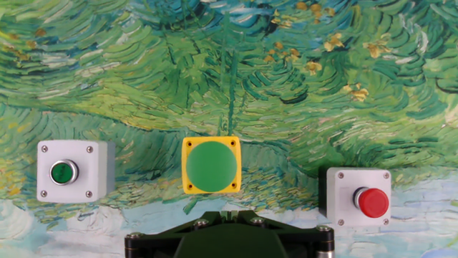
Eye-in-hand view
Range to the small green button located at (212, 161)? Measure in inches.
15.1 in
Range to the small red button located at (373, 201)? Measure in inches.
15.0 in
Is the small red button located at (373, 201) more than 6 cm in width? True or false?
false
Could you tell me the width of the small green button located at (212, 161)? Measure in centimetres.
5.9 cm
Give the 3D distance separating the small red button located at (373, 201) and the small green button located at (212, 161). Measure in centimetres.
19.5 cm
